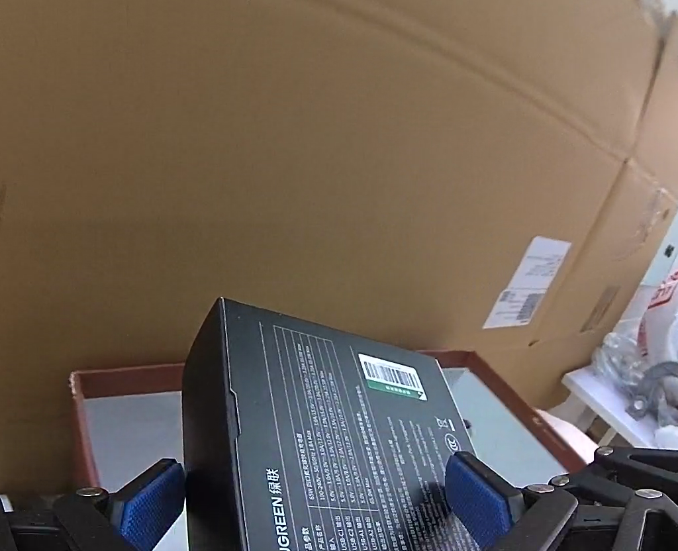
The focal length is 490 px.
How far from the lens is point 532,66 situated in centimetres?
27.4

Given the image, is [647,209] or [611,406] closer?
[647,209]

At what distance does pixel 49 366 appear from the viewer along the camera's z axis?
19.9 centimetres

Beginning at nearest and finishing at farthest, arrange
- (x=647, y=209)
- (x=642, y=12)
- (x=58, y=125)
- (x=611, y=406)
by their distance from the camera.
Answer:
(x=58, y=125)
(x=642, y=12)
(x=647, y=209)
(x=611, y=406)

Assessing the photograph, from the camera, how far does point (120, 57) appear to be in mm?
157

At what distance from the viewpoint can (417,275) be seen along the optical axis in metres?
0.315

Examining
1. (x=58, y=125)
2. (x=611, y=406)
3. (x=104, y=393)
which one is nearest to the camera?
(x=58, y=125)

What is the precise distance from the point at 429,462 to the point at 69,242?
0.159 meters

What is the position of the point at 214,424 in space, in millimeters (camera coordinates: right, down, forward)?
(-34, 40, 127)

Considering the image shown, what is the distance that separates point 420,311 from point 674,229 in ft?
2.341

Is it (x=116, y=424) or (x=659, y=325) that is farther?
(x=659, y=325)

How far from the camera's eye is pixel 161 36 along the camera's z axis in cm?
16.1

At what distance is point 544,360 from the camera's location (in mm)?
551

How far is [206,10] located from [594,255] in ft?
1.464

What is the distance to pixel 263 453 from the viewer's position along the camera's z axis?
0.119m

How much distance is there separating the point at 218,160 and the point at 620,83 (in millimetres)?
335

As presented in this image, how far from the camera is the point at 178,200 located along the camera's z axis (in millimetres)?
200

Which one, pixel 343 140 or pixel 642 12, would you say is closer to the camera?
pixel 343 140

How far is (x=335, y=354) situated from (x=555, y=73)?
0.839 feet

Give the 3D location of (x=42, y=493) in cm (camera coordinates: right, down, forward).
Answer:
(-17.2, 12.0, 22.8)

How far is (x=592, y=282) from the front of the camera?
1.671 ft

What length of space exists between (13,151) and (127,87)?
4.8 cm

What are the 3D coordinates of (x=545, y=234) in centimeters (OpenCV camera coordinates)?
(16.9, -3.7, 38.4)
